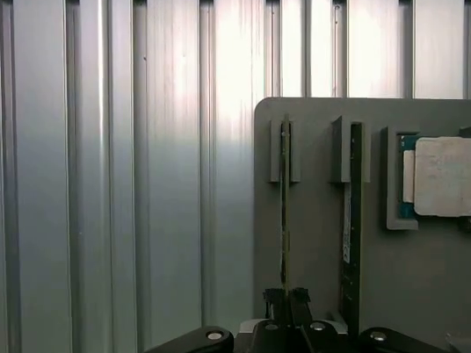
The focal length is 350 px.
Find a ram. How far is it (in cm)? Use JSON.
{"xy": [284, 210], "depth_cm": 19.9}
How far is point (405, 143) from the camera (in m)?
0.189
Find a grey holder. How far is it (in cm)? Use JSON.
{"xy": [319, 244], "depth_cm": 20.0}
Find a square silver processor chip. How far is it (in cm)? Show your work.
Pixel: (448, 177)
Edges: (449, 217), (454, 137)
Span in pixels = sqrt((454 - 449)**2 + (217 - 137)**2) = 80 px
Actual span ~ 4.3 cm
Depth = focal length * actual span / span in pixels = 350 * 4.3 / 80 = 18.8 cm
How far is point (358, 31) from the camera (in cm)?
20.6
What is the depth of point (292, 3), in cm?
20.6
